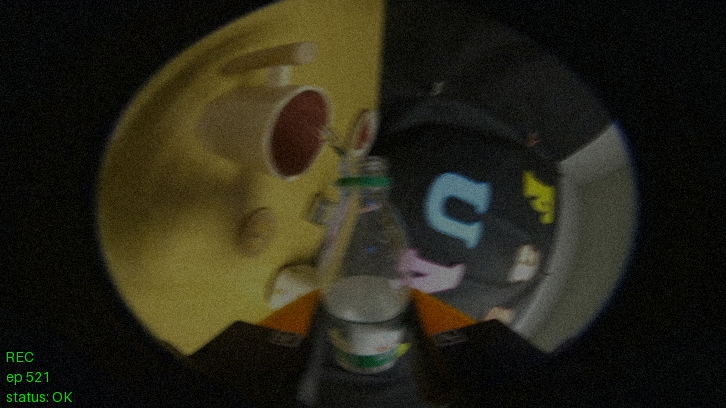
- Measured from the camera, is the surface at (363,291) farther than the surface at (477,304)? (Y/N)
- N.
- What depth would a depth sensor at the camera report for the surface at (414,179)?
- ~75.1cm.
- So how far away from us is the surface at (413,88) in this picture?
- ~77.8cm.
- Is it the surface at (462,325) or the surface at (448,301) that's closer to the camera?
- The surface at (462,325).
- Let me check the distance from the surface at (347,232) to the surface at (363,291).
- ~3.9cm.
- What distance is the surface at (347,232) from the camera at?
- ~9.7cm.
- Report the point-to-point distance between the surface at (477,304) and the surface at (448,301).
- ~17.1cm.
